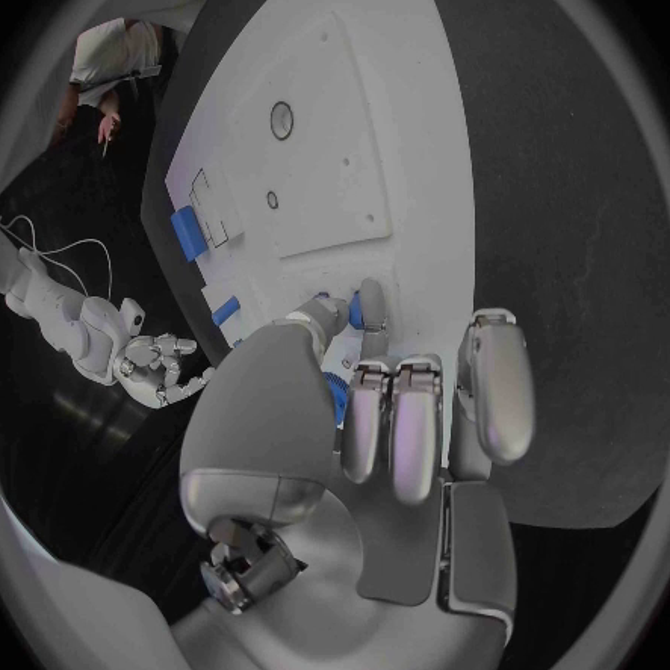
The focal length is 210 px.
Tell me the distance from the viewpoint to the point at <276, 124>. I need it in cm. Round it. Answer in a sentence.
From where the picture was taken, the point at <276, 124> is about 11 cm away.
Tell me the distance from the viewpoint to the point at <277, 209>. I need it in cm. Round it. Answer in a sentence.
From where the picture was taken, the point at <277, 209> is about 14 cm away.
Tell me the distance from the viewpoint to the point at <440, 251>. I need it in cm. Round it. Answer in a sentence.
From where the picture was taken, the point at <440, 251> is about 11 cm away.
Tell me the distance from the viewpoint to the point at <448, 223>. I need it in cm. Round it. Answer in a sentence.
From where the picture was taken, the point at <448, 223> is about 10 cm away.
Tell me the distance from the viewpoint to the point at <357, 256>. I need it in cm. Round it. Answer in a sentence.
From where the picture was taken, the point at <357, 256> is about 14 cm away.
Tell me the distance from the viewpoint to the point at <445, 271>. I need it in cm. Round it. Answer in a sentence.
From where the picture was taken, the point at <445, 271> is about 11 cm away.
